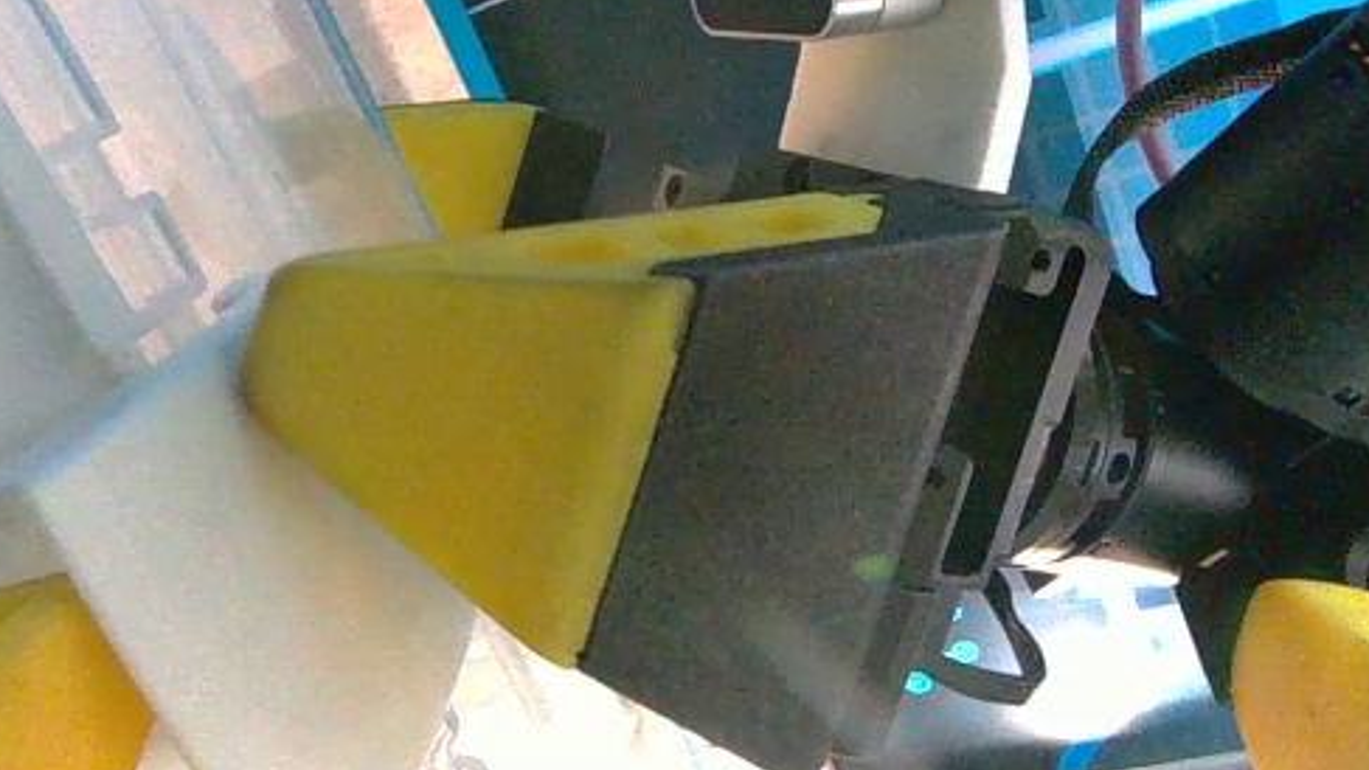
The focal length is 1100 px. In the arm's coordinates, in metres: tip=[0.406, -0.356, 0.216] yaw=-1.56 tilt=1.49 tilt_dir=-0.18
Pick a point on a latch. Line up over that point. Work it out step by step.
Latch: pixel (226, 605)
Spot straight below the gripper: (653, 647)
Error right in the image ≈ -0.017 m
Error up in the image ≈ 0.002 m
Image right, in the arm's axes = (cos(yaw), sin(yaw)) = (cos(-1.56), sin(-1.56)) = (0.011, -1.000)
Image up, in the arm's axes = (-sin(yaw), cos(yaw)) = (1.000, 0.011)
Move = error right × image right + error up × image up = -0.017 × (0.011, -1.000) + 0.002 × (1.000, 0.011) = (0.002, 0.017) m
New position = tip + move = (0.406, -0.356) + (0.002, 0.017) = (0.408, -0.339) m
Length of the move = √(0.002² + 0.017²) = 0.017 m
Already lined up (within 0.02 m)? 0.017 < 0.02, so yes
